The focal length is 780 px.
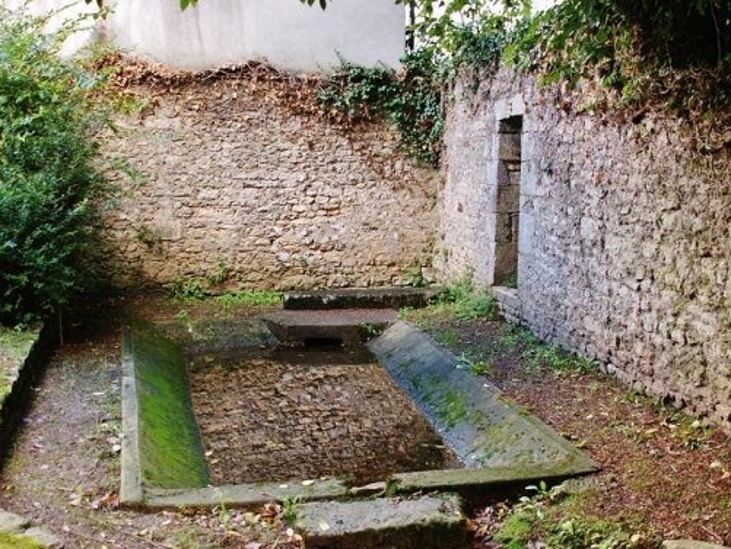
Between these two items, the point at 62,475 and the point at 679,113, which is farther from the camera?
the point at 679,113

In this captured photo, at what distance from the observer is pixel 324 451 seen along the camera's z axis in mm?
5569

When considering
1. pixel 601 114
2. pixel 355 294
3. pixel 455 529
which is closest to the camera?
pixel 455 529

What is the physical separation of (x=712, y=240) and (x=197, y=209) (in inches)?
273

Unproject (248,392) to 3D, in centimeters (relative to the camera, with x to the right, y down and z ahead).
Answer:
(-106, 106, 706)

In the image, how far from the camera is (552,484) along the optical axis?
14.2 feet

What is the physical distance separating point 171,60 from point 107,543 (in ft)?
25.6

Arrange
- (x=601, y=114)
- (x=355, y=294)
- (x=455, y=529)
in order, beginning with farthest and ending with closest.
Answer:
(x=355, y=294), (x=601, y=114), (x=455, y=529)

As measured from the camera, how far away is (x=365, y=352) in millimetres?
8570

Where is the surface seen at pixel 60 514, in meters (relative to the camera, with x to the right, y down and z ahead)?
(-1.53, 1.20, 3.91)

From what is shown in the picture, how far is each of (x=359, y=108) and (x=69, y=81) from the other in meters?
3.72

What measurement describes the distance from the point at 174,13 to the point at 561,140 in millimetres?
5640

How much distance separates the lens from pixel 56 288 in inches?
274

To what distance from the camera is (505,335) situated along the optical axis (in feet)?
25.5

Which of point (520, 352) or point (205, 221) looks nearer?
point (520, 352)

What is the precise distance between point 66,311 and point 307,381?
2684 mm

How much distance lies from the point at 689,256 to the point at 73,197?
586cm

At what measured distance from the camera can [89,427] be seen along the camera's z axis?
5190 mm

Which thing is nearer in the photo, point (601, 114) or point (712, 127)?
point (712, 127)

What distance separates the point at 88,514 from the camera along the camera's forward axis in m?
3.94

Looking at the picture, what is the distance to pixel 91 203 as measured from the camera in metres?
8.10

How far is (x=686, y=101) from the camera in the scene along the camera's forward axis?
16.8ft

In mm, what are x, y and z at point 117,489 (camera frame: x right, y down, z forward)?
(-1344, 1166, 4231)
